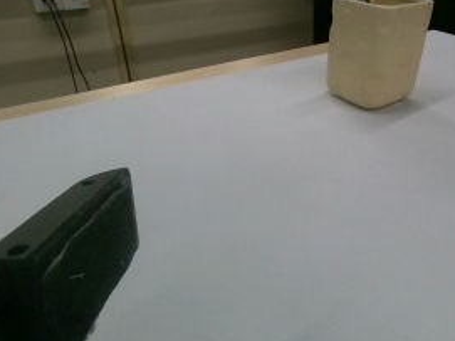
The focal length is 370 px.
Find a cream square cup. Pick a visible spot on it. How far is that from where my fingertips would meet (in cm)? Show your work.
Where the fingertips would meet: pixel (298, 182), depth ≈ 11.4 cm
Cream square cup: pixel (378, 29), depth ≈ 34.6 cm
Forward = object depth - fingertip depth = 34.6 - 11.4 = 23.2 cm
Right of the fingertips ≈ 9.6 cm
Down from the fingertips ≈ -13.1 cm
Total distance = sqrt(forward^2 + right^2 + down^2) = sqrt(23.2^2 + 9.6^2 + (-13.1)^2) = 28.3 cm
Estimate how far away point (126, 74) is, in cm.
149.4
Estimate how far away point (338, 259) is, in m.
0.23
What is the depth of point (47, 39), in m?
1.26
